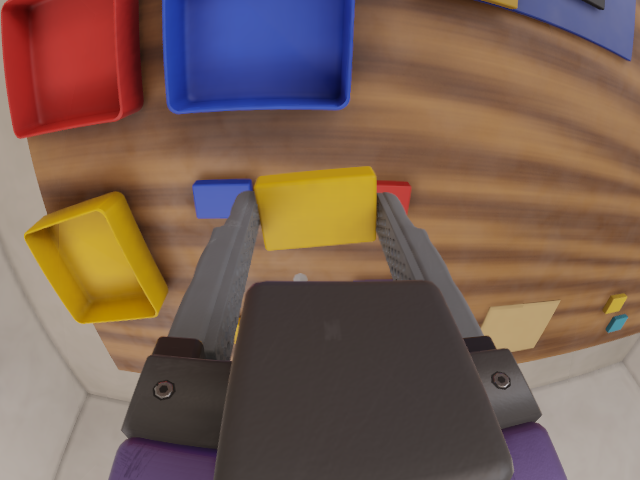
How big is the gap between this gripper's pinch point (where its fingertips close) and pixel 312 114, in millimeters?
143

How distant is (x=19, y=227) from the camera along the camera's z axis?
1146mm

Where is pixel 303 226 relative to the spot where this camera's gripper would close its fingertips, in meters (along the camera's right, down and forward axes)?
(-0.007, 0.011, -0.010)

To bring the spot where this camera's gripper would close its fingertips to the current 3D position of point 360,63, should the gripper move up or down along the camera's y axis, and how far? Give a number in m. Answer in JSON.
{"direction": "up", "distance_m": 0.132}

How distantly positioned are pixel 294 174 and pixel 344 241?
0.134 feet

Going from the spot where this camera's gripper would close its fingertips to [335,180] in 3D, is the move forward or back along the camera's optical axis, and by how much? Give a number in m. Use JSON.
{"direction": "back", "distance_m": 0.021}

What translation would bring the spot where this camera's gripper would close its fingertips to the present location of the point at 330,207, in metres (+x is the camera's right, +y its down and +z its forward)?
(0.006, 0.002, -0.014)

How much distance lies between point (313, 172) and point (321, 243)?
35 millimetres

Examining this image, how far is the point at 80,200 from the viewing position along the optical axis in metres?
0.304

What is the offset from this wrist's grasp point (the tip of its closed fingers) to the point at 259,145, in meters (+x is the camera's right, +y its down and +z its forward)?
(-0.053, -0.068, 0.121)

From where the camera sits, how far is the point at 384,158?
300 mm

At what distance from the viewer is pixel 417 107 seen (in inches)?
10.83

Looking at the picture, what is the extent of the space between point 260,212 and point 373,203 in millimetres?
53

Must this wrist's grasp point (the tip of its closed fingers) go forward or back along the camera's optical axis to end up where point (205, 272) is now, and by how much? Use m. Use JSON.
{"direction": "back", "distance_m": 0.065}

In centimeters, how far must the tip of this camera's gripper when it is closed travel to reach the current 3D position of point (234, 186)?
15.1

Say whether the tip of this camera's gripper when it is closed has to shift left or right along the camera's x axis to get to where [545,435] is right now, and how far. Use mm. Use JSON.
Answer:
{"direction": "right", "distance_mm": 44}

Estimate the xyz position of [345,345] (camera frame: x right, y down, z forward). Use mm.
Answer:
(3, 13, 40)

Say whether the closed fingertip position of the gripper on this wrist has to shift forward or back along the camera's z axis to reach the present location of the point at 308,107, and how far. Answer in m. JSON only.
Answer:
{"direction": "forward", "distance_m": 0.063}

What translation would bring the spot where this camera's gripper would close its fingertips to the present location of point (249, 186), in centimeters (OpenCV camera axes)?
(-6.3, -3.1, 12.8)

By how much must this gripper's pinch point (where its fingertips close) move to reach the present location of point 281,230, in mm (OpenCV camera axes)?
(-17, 13, -9)
